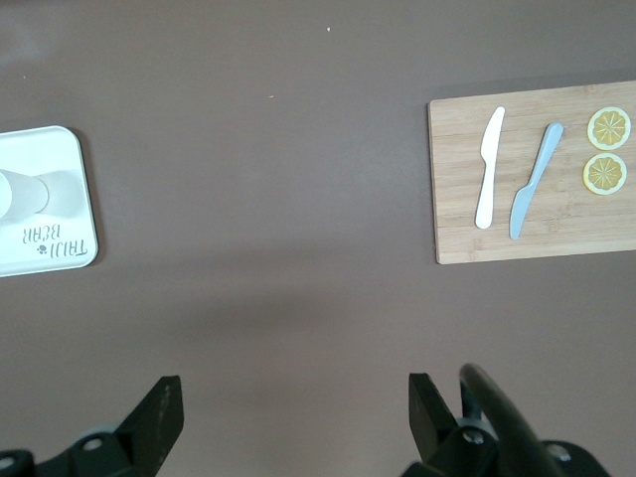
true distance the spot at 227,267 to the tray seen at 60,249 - 10.7 inches.
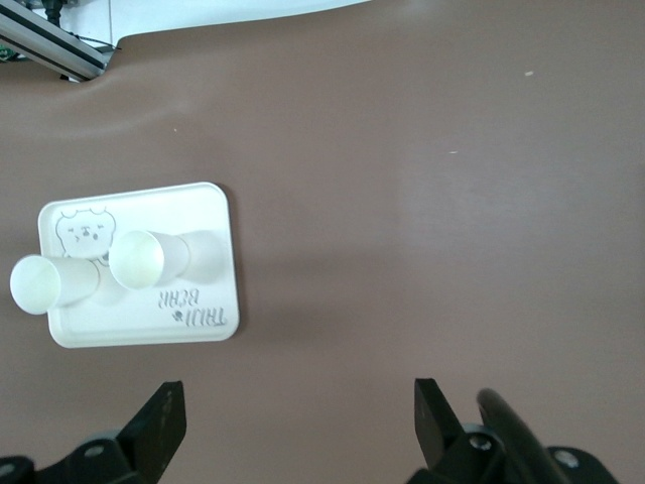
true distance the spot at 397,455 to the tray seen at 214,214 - 16.1 inches.
